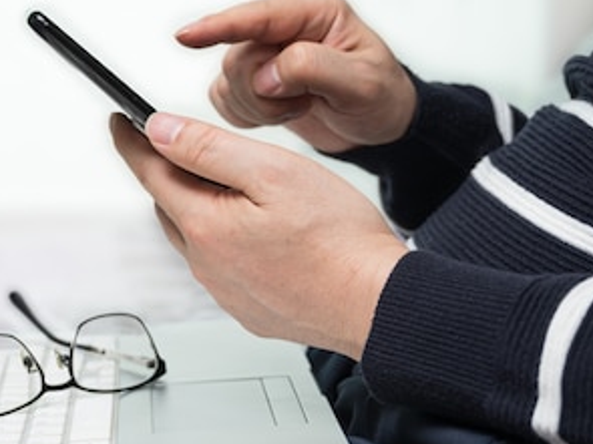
The distance separating the sweater sleeve @ (437,149) and the black smartphone @ (93,69) is roughly 0.253 m.
The spot at pixel (545,151) appears at a camera distance of 0.775 m.
Of the pair the sweater sleeve @ (437,149) and the black smartphone, the one farther out is the sweater sleeve.
The z-distance from the camera to the eyeglasses is 0.825 m.
The camera sees the spot at pixel (463,336) at a depth of 0.671 m.
The distance from the spot at pixel (246,236) to the eyeglasses @ (21,368) is 0.151 m.
The z-distance from the camera to the spot at pixel (246,236) is 0.720 m.
